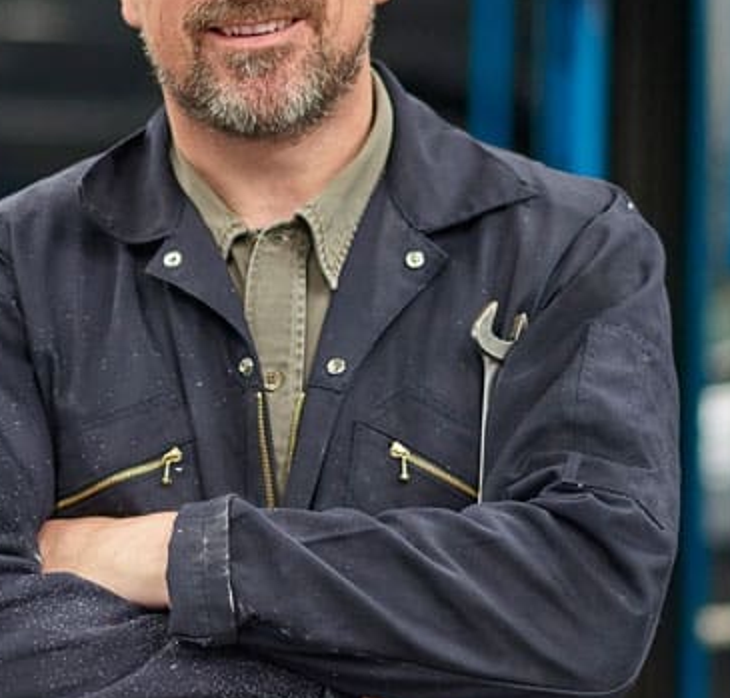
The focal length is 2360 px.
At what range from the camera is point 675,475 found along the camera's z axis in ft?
5.20

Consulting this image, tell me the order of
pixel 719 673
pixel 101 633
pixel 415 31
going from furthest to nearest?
pixel 415 31
pixel 719 673
pixel 101 633

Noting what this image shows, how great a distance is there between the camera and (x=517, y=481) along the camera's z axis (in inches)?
60.9

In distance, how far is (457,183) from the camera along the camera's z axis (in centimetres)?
161

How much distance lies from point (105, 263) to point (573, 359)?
33 cm

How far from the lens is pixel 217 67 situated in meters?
1.53

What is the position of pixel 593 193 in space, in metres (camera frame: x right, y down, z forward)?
(0.16, -0.11, 1.64)

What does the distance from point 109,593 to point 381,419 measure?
0.70 feet

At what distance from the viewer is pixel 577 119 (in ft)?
8.11

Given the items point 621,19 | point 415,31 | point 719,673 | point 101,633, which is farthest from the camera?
point 415,31

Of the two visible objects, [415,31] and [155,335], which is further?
[415,31]

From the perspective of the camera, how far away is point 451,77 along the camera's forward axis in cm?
749

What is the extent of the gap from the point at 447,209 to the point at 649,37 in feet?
3.17

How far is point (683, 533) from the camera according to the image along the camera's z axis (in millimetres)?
2566

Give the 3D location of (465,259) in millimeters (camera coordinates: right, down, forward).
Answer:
(67, -61, 1599)

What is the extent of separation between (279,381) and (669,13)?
1.07 m

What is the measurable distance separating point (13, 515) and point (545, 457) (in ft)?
1.16

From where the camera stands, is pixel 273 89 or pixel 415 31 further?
pixel 415 31

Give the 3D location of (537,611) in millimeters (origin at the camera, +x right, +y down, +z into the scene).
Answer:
(108, 164, 1492)

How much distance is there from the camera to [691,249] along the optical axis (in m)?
2.53

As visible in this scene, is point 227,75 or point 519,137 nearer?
point 227,75

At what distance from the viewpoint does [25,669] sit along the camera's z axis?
1.50 meters

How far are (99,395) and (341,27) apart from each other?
0.29 meters
